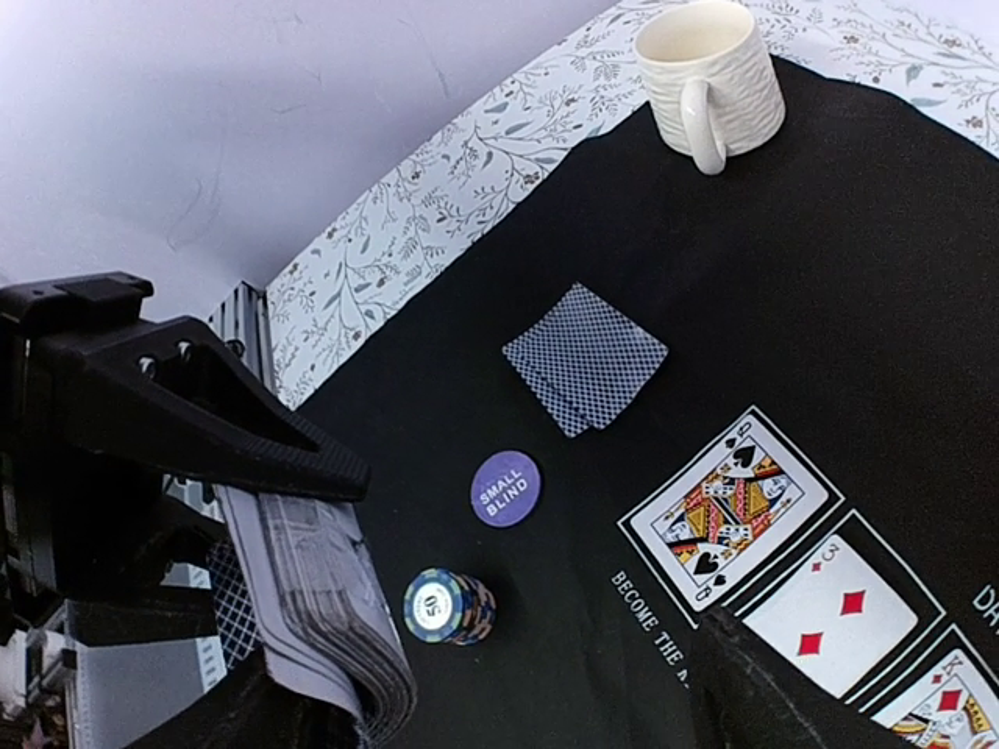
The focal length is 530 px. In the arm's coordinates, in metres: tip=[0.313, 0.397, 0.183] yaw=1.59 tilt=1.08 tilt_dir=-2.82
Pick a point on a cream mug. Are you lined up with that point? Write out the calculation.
Cream mug: pixel (706, 66)
Where the gripper would land if lowered vertically: (683, 647)
Error right in the image ≈ 0.100 m
Error up in the image ≈ 0.301 m
Image right, in the arm's axes = (cos(yaw), sin(yaw)) = (cos(1.59), sin(1.59)) = (-0.019, 1.000)
Image up, in the arm's axes = (-sin(yaw), cos(yaw)) = (-1.000, -0.019)
Move = error right × image right + error up × image up = 0.100 × (-0.019, 1.000) + 0.301 × (-1.000, -0.019) = (-0.303, 0.094) m
Goal = tip + move = (0.313, 0.397) + (-0.303, 0.094) = (0.010, 0.491) m
Distance to move = √((-0.303)² + 0.094²) = 0.317 m
Lined up (within 0.02 m)? 0.317 ≥ 0.02, so no
